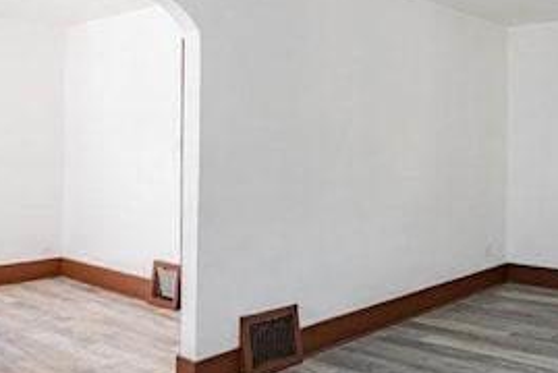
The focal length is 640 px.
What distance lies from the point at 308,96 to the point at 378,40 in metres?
0.86

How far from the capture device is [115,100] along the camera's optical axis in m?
6.42

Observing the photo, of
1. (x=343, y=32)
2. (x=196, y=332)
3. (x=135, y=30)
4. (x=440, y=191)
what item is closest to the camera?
(x=196, y=332)

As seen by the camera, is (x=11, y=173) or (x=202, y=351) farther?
(x=11, y=173)

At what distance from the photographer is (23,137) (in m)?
6.91

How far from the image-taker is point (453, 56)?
5231mm

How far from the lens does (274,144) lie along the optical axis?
154 inches

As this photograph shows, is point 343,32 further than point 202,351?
Yes

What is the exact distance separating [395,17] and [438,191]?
146cm

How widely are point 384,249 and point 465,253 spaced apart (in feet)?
3.75

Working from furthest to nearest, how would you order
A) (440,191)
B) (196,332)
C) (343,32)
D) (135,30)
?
(135,30) → (440,191) → (343,32) → (196,332)

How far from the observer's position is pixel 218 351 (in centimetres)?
367

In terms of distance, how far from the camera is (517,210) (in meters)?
5.88

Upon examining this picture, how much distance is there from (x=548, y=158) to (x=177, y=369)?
148 inches

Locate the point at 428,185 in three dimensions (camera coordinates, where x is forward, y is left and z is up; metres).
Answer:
(5.03, -1.21, 0.01)

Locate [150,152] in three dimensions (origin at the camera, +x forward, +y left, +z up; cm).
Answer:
(596, 106, 31)

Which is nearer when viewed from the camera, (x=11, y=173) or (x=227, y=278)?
(x=227, y=278)

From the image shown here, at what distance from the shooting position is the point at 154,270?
5.81 metres

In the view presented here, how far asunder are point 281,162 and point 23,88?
388 cm

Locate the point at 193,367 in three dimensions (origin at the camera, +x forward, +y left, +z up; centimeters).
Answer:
(357, 41, -95)

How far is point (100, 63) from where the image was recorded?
6.62 meters

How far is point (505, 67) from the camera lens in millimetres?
5856

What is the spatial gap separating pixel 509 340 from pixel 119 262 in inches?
144
